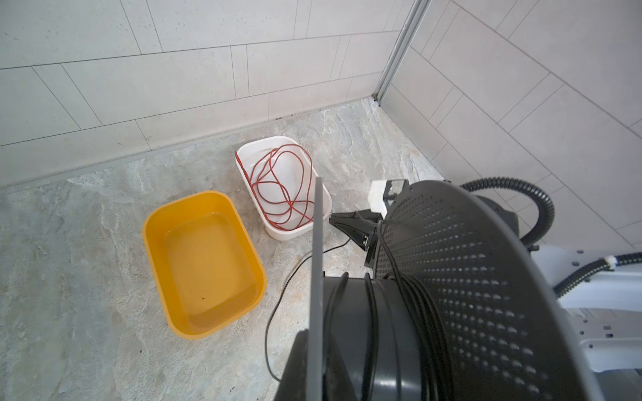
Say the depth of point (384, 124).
78.7 cm.
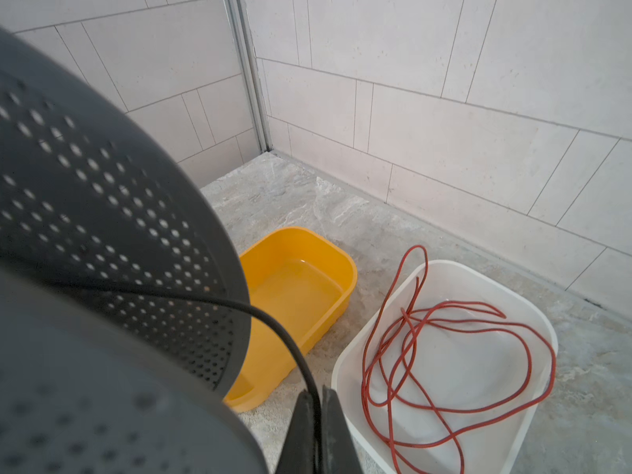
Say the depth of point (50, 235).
7.8 cm.
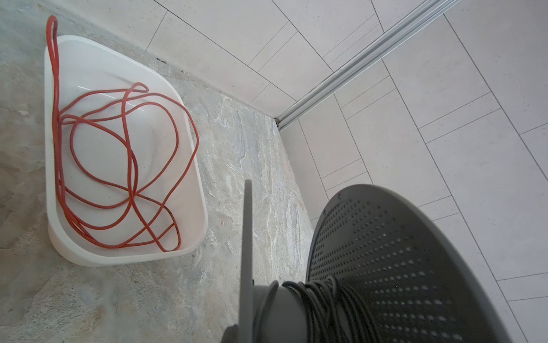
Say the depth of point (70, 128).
25.9 cm.
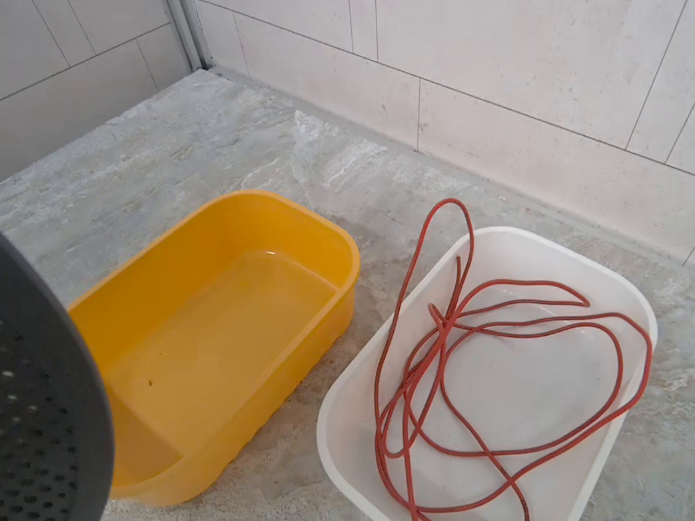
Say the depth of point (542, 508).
27.2 cm.
